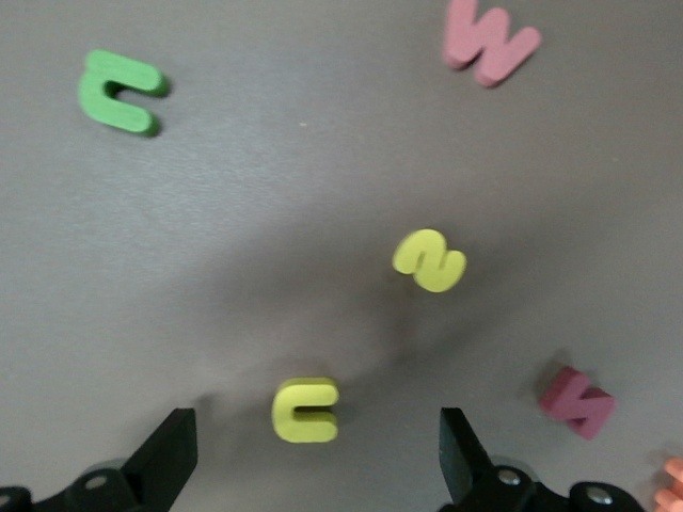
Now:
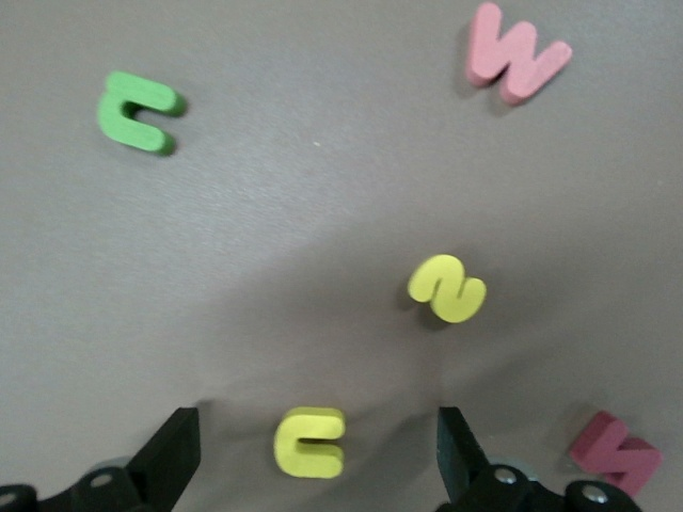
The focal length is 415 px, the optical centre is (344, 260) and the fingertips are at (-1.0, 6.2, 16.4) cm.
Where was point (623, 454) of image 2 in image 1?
[585, 403]
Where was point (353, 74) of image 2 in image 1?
[336, 55]
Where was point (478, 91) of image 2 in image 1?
[455, 73]
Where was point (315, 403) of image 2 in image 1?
[309, 373]
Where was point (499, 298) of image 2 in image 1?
[477, 268]
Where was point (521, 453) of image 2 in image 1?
[497, 408]
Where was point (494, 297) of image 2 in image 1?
[472, 267]
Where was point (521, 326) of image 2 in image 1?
[496, 294]
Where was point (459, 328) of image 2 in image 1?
[441, 296]
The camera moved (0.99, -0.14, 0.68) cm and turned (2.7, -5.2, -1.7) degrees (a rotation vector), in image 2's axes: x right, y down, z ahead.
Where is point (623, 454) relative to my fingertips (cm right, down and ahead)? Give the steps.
Same point in image 1: (585, 403)
Lens distortion: small
Corrected for the turn = (585, 403) rotated by (-2.7, 5.2, 1.7) degrees = (638, 443)
Disparity in x = 638 - 623 = 15 px
Pixels from centre = 638 - 344 = 294 px
Depth = (focal length × move right - pixels from centre × move ahead) / disparity = (415 × 0.99 - 294 × 0.68) / 15 = (410.85 - 199.92) / 15 = 210.93 / 15 = 14.1 cm
Right of the camera ≈ 9.6 cm
Down from the camera ≈ 6.7 cm
From the fingertips = (right, down, depth) - fingertips = (9.6, 6.7, 14.1) - (-1.0, 6.2, 16.4) = (10.6, 0.5, -2.3) cm
If I closed now, would that point be between the fingertips? no
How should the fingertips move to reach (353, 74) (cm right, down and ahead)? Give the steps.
Same point in image 1: (336, 55)
Lens distortion: small
Corrected for the turn = (336, 55) rotated by (-2.7, 5.2, 1.7) degrees = (379, 79)
Disparity in x = 379 - 353 = 26 px
Pixels from centre = 379 - 344 = 35 px
Depth = (focal length × move right - pixels from centre × move ahead) / disparity = (415 × 0.99 - 35 × 0.68) / 26 = (410.85 - 23.8) / 26 = 387.05 / 26 = 14.9 cm
Right of the camera = (x - centre x) × depth / focal length = (353 - 344) × 14.9 / 415 = 0.3 cm
Down from the camera = (y - centre y) × depth / focal length = (74 - 260) × 14.9 / 415 = -6.7 cm
From the fingertips = (right, down, depth) - fingertips = (0.3, -6.7, 14.9) - (-1.0, 6.2, 16.4) = (1.3, -12.9, -1.5) cm
If I closed now, would that point be between the fingertips? no
